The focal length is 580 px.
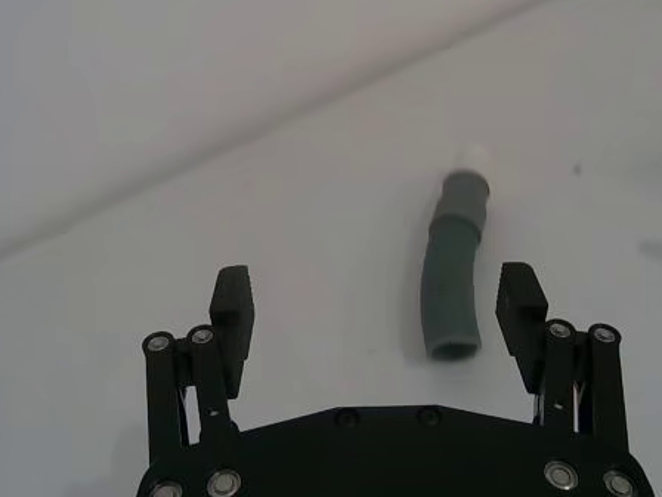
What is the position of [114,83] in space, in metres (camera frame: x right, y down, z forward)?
(-0.114, -0.087, 0.306)

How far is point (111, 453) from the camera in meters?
0.225

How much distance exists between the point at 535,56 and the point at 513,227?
0.178 m

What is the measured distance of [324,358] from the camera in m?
0.246

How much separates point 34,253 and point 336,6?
0.228 m

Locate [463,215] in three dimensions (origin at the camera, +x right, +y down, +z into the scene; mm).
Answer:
(63, -16, 274)

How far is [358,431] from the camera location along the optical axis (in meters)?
0.104

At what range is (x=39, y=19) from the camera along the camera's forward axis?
0.267 metres

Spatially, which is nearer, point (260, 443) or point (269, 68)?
point (260, 443)

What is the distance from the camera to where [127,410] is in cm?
23.7

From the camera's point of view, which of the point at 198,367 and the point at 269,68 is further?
the point at 269,68

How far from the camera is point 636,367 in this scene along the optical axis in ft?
0.763

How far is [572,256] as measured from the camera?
274 mm

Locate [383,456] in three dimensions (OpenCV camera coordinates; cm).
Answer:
(0.9, 3.5, 10.0)

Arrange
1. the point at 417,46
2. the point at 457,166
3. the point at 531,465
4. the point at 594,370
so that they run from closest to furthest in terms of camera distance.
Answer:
1. the point at 531,465
2. the point at 594,370
3. the point at 457,166
4. the point at 417,46

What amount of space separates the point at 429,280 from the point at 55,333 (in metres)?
0.169

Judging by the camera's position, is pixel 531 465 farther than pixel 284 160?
No

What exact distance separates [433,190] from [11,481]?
22.9 cm

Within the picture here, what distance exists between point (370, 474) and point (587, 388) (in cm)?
5.8

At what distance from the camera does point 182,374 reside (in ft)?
0.453

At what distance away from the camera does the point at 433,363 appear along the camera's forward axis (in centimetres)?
24.2

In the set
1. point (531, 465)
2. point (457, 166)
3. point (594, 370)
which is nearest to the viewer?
point (531, 465)
